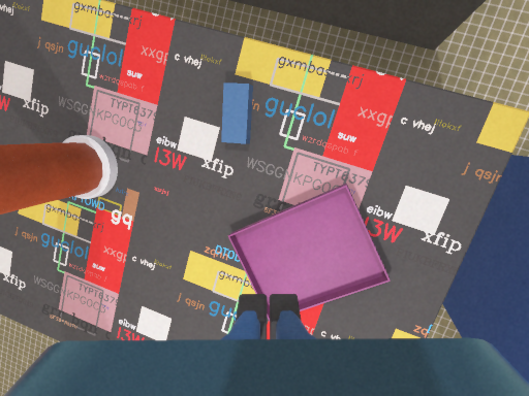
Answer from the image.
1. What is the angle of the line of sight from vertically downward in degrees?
roughly 17 deg
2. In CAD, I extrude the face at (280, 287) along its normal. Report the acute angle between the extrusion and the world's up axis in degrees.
roughly 0 deg
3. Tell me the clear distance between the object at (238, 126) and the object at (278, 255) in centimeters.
roughly 10 cm
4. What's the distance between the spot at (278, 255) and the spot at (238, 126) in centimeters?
roughly 18 cm
